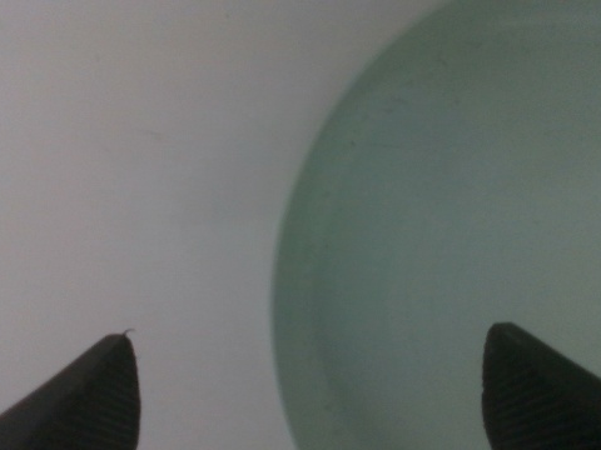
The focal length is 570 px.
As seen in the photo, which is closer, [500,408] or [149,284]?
[500,408]

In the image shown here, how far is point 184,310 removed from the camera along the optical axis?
0.174 m

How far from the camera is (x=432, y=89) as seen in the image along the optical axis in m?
0.183

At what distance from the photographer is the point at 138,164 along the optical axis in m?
0.173

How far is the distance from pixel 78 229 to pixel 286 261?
0.209 ft

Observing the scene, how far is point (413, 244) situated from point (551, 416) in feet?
0.303

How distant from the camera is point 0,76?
16.8 centimetres

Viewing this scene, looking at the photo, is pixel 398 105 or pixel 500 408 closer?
pixel 500 408

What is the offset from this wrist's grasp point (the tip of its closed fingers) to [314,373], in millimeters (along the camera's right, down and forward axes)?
(2, 15, 58)

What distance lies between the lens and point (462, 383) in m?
0.181

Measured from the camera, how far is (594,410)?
0.082 meters

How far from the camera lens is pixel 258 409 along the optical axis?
0.578 ft

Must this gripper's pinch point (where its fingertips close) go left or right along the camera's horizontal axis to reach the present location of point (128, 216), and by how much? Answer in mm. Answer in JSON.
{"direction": "left", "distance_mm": 54}

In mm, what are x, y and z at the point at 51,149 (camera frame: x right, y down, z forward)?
(-75, -23, 170)

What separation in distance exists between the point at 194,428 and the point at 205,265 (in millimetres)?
50

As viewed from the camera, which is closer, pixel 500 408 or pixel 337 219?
pixel 500 408

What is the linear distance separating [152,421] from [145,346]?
23 millimetres

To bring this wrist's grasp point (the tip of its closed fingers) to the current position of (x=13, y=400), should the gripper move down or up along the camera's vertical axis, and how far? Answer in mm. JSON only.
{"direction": "down", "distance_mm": 21}

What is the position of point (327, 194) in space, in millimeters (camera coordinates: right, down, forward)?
(8, -10, 179)

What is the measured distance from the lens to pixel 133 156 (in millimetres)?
172

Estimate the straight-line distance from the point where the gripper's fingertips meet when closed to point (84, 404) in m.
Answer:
0.046

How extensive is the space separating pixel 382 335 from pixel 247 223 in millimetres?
55

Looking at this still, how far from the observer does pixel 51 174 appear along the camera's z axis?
17.0 cm

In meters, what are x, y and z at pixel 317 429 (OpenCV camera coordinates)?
(0.005, 0.064, 0.178)

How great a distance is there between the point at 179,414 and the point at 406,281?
8.1 cm
